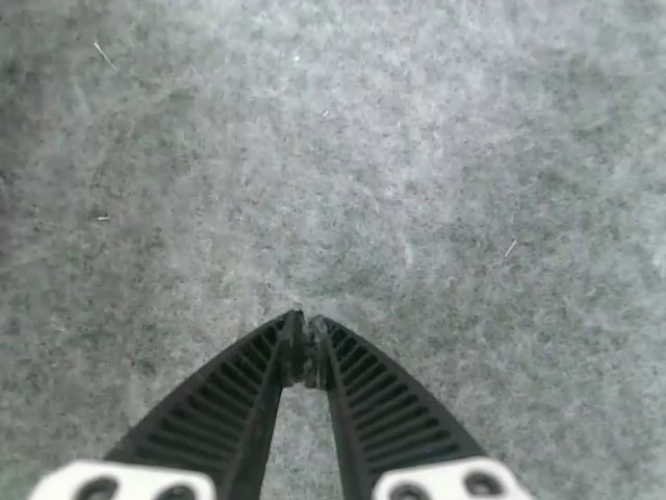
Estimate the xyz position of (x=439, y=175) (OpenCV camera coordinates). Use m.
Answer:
(0.029, -0.022, 0.140)

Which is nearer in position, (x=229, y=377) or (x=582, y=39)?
(x=229, y=377)

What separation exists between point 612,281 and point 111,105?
15.9 cm

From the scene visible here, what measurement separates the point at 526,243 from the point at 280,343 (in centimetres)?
7.7

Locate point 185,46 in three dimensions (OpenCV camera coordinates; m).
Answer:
(-0.049, -0.064, 0.148)

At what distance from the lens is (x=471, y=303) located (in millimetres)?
136

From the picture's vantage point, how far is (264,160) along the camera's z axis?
0.14m

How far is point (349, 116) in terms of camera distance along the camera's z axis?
14.3cm

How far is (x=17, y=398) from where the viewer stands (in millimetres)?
138

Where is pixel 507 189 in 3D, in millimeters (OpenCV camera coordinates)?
(48, -18, 139)

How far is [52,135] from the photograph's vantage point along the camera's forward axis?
14.7 cm

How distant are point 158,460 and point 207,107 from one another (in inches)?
4.12

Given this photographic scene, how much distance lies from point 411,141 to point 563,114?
0.150ft

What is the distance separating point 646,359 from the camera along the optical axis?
133 millimetres

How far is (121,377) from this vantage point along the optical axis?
0.14 m

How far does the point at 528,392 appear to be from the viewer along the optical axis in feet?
0.43

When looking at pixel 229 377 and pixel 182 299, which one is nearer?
pixel 229 377

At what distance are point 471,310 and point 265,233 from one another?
64 millimetres

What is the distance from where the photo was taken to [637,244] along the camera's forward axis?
0.446 feet

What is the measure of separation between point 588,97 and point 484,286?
2.55 inches
